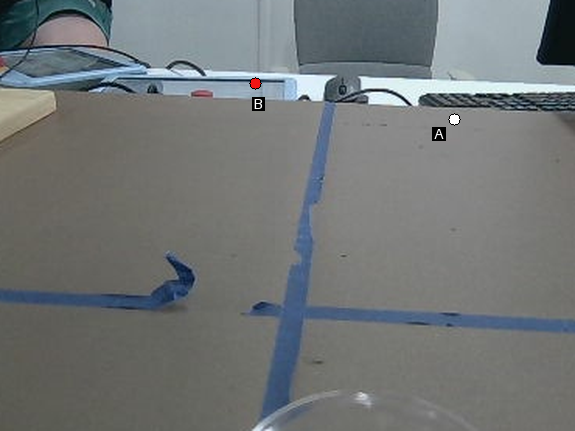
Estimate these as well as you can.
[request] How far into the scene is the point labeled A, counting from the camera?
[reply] Maybe 63.5 cm.
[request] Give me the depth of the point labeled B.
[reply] About 111.6 cm.
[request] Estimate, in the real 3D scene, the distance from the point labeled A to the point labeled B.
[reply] approx 53.4 cm
